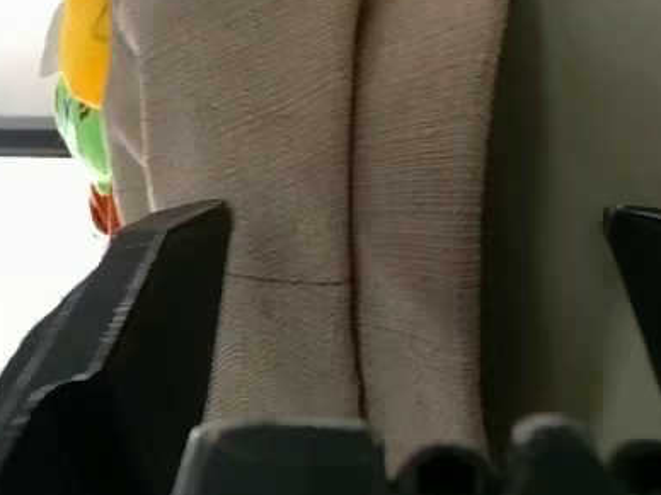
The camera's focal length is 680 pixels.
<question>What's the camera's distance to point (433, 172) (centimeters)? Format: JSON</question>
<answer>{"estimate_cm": 11.1}</answer>
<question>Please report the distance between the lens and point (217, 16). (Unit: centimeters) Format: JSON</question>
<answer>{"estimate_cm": 12.6}</answer>
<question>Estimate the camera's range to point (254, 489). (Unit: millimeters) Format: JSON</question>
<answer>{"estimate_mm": 55}</answer>
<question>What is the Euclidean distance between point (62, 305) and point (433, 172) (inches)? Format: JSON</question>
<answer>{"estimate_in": 2.5}</answer>
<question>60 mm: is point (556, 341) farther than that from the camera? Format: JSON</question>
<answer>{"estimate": true}</answer>
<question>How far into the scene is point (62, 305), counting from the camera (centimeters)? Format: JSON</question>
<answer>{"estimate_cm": 7.0}</answer>
